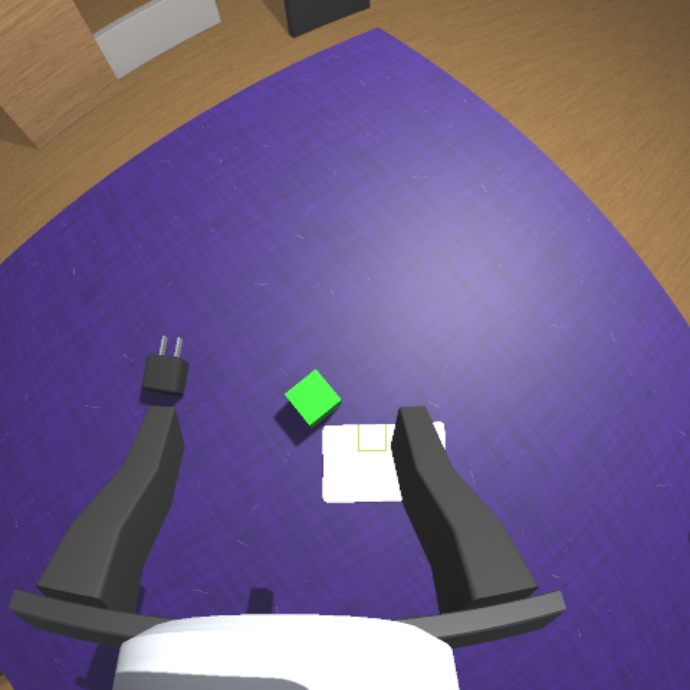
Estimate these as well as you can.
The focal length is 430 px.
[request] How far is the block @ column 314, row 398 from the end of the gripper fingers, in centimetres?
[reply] The fingertips are 14.7cm from the block @ column 314, row 398.
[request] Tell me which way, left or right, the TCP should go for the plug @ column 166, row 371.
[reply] Going by the photo, left.
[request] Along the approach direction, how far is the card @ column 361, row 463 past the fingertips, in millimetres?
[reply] Around 96mm forward.
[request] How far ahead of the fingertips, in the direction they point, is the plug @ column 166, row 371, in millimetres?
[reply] Approximately 142mm.
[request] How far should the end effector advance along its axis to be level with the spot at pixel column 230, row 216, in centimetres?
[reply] Still 25.8cm.
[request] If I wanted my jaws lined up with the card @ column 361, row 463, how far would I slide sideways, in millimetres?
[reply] 49mm right.
